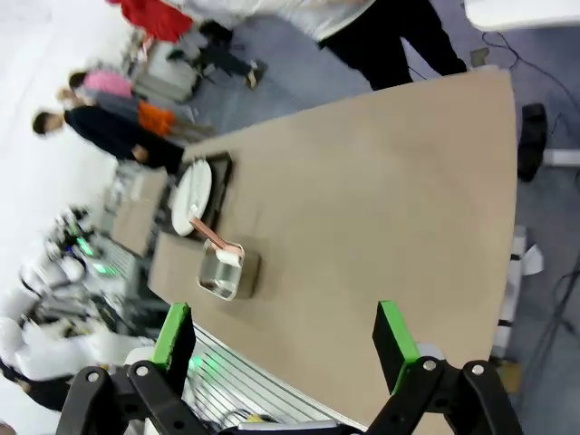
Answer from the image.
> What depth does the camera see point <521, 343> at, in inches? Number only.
36
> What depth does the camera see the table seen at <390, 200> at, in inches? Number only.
21
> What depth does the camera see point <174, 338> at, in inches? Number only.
5
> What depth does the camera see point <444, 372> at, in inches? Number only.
4
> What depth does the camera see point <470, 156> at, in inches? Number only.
17
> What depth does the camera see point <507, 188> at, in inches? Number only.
15
